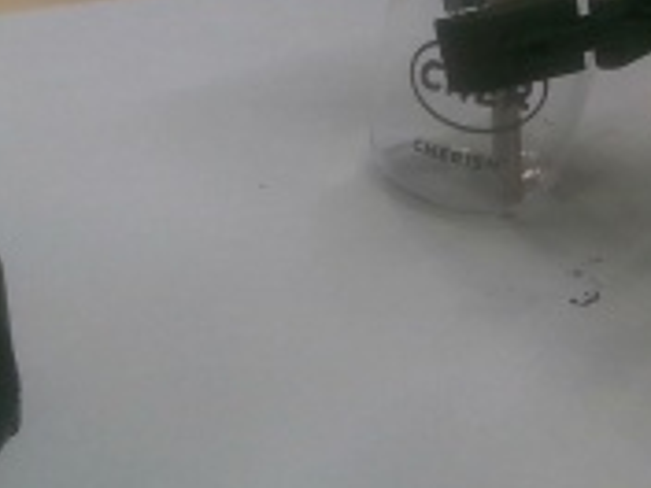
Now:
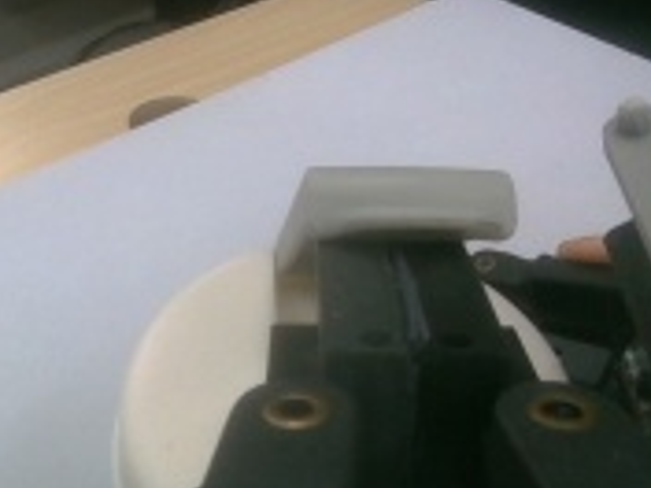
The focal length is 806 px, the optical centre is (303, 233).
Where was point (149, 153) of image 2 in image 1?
out of view
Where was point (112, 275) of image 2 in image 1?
[293, 31]
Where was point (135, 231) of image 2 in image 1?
[307, 14]
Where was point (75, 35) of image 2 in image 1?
hidden
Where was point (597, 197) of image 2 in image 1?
out of view
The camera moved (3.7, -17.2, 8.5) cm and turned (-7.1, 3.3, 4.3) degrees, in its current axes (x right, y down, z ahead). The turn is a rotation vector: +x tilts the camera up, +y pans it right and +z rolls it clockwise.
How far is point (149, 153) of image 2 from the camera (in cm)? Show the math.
Same point in image 1: out of view, so can't triangulate
Depth ≈ 38.2 cm
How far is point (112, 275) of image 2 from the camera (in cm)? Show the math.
Same point in image 1: (293, 31)
Lens distortion: small
Corrected for the turn = (293, 31) rotated by (7.1, -3.3, -4.3) degrees = (225, -77)
Parallax in y = -77 − 275 = -352 px
Pixels from centre = -77 − 233 = -310 px
Depth = (focal length × move down − pixels from centre × move ahead) / parallax = (806 × (-17.2) − (-310) × 8.5) / (-352) = (-13863.2 − (-2635)) / (-352) = -11228.2 / (-352) = 31.9 cm
